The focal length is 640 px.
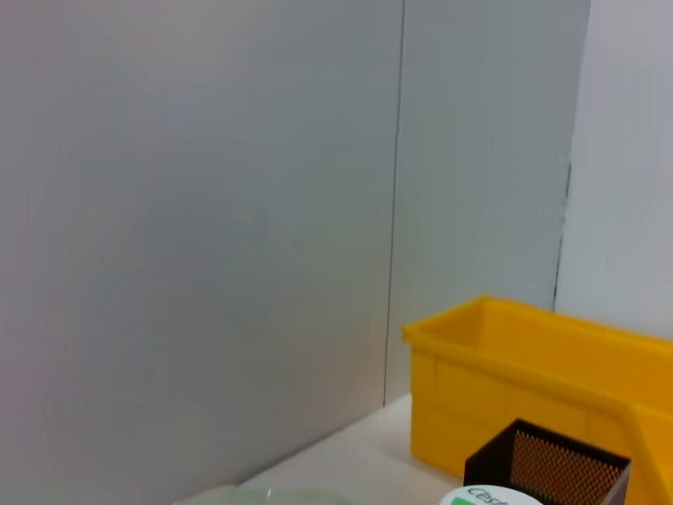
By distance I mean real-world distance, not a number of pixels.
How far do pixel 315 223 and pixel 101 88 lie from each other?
0.212m

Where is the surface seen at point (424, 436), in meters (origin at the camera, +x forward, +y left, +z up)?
(0.554, -0.082, -0.155)

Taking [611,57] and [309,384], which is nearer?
[309,384]

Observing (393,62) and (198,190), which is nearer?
(198,190)

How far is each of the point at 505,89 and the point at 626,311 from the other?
375 mm

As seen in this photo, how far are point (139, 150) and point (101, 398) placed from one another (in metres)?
0.162

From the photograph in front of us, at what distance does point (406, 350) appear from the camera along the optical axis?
26.69 inches

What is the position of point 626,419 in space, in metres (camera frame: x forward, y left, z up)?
(0.429, -0.196, -0.108)

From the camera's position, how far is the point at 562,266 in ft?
3.067

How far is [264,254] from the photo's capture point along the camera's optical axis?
0.499 meters

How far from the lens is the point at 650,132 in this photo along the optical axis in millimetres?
835

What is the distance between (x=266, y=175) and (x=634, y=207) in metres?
0.589

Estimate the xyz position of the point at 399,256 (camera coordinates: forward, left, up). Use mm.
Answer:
(635, -69, 0)

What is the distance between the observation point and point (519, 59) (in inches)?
28.96

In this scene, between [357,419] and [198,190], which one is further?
[357,419]

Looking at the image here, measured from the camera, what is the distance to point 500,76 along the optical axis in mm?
710

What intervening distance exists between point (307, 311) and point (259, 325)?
0.179 ft

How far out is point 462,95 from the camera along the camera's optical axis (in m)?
0.661

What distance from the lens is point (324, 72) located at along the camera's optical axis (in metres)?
0.508

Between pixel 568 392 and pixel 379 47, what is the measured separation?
31.7 cm

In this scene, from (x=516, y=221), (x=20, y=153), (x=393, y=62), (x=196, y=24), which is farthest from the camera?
(x=516, y=221)

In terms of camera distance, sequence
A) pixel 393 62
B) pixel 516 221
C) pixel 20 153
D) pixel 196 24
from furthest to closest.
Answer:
pixel 516 221
pixel 393 62
pixel 196 24
pixel 20 153

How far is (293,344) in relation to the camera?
0.545 meters
